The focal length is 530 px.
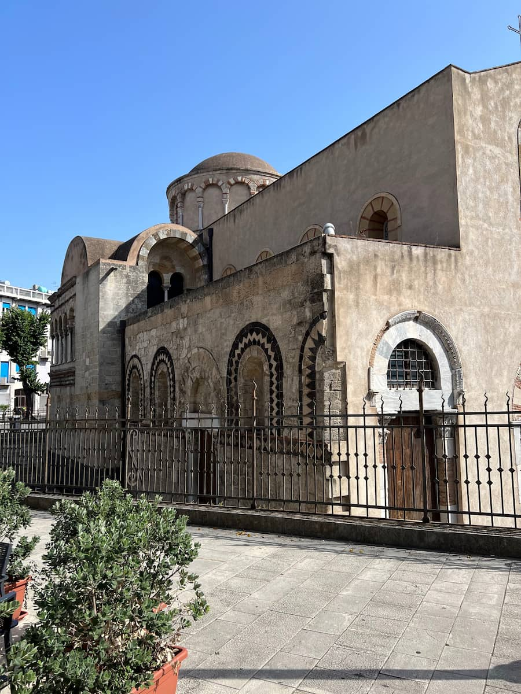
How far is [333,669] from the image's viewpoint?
303 centimetres

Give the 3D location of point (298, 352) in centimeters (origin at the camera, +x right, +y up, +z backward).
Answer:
(61, -9, -841)

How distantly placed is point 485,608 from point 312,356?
4.71 meters

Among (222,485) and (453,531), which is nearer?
(453,531)

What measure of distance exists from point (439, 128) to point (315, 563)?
861cm

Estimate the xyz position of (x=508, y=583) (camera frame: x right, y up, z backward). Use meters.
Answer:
(2.05, -1.96, -4.38)

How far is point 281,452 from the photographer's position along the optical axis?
28.3ft

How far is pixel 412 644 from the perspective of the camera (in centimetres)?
332

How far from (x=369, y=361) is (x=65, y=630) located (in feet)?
21.8

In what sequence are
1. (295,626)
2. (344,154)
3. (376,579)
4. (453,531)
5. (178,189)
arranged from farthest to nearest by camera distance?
(178,189)
(344,154)
(453,531)
(376,579)
(295,626)

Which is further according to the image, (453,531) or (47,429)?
(47,429)

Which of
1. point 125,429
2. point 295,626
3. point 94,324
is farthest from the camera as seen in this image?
point 94,324

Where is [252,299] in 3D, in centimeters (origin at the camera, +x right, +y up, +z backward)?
(-14, 87, -973)

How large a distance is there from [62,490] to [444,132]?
449 inches

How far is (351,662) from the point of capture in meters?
3.11

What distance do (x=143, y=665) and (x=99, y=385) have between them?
14.1 metres

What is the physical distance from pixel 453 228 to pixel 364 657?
8485 mm

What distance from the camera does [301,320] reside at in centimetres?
843

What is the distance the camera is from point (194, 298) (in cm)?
1187

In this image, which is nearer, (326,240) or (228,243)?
(326,240)

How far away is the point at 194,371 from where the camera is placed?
11.9 metres

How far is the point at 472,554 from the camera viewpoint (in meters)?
5.22

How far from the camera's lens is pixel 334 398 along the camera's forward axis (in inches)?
311
